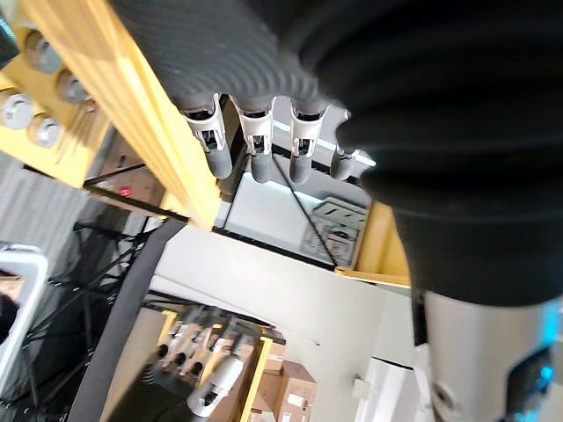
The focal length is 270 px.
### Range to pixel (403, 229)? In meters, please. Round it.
0.07

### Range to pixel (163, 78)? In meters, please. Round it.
0.09

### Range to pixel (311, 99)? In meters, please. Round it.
0.10

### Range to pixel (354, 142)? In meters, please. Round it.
0.07

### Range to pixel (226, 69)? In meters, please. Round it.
0.08

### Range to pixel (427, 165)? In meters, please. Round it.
0.06

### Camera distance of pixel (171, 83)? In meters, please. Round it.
0.09

